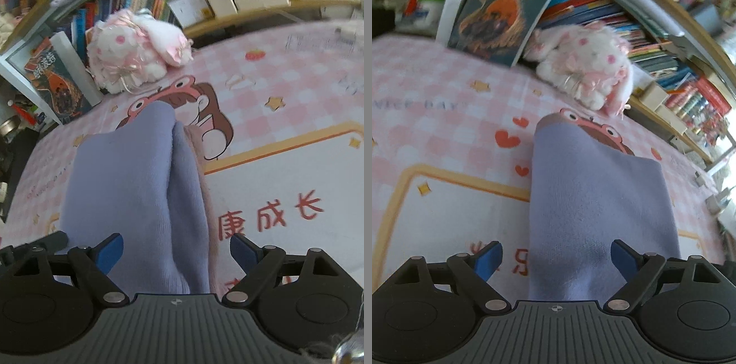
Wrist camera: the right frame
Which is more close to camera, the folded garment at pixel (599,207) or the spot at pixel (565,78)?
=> It looks like the folded garment at pixel (599,207) is nearer.
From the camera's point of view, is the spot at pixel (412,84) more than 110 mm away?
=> yes
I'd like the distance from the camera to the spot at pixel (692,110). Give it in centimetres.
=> Close to 52.7 cm.
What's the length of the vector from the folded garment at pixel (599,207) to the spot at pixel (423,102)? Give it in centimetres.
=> About 26.2 cm apart.
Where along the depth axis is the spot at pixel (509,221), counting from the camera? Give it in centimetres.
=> The camera is 19.7 cm from the spot at pixel (509,221).
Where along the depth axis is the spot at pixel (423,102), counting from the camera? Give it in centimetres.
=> Close to 23.2 cm.
